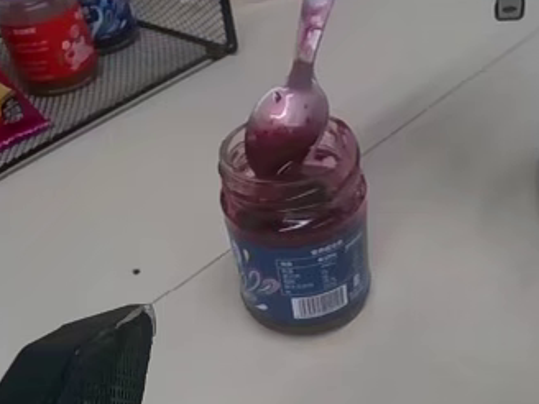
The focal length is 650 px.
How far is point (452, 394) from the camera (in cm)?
25.5
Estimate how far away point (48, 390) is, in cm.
6.9
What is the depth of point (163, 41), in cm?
51.8
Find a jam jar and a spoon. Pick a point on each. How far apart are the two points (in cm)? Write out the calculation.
Jam jar: at (296, 224), depth ≈ 24.0 cm
Spoon: at (288, 117), depth ≈ 22.8 cm
Offset across the image ≈ 3.7 cm
Depth offset = 24.0 - 22.8 = 1.2 cm
Straight-line distance = sqrt(offset across the image^2 + depth offset^2) = sqrt(3.7^2 + 1.2^2) = 3.9 cm
